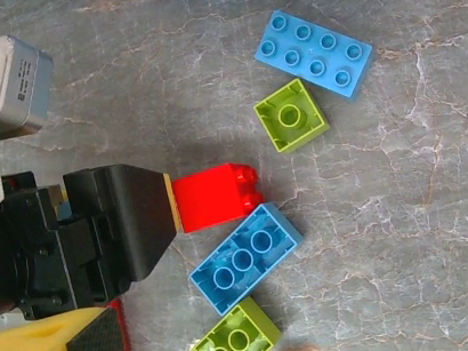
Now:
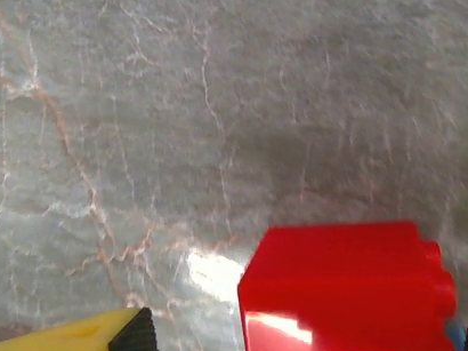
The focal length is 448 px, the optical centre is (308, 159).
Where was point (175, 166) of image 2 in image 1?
[159, 165]
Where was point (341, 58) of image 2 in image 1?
[211, 110]
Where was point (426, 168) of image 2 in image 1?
[247, 143]
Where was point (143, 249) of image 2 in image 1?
hidden
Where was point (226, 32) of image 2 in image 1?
[171, 111]
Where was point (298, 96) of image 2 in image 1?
[198, 127]
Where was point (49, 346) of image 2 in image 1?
on the gripper
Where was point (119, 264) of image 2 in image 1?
hidden
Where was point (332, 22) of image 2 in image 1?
[205, 99]
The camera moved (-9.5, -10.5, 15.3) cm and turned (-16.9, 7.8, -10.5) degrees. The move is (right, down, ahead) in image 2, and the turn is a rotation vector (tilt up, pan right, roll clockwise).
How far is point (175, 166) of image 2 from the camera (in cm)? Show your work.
In image 1: (159, 165)
Lens distortion: small
Without the rotation = (159, 165) rotated by (16.9, -7.8, 10.5) degrees = (92, -11)
Disparity in y = -11 - 166 = -177 px
Pixels from centre = -11 - 159 = -170 px
Depth = (focal length · move down - pixels from centre · move ahead) / disparity = (448 · (-10.5) - (-170) · 15.3) / (-177) = (-4704 - (-2601)) / (-177) = -2103 / (-177) = 11.9 cm
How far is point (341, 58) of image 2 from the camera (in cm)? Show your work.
In image 1: (211, 110)
Lens distortion: small
Without the rotation = (211, 110) rotated by (16.9, -7.8, 10.5) degrees = (158, -63)
Disparity in x = 158 - 341 = -183 px
Pixels from centre = 158 - 308 = -150 px
Depth = (focal length · move right - pixels from centre · move ahead) / disparity = (448 · (-9.5) - (-150) · 15.3) / (-183) = (-4256 - (-2295)) / (-183) = -1961 / (-183) = 10.7 cm
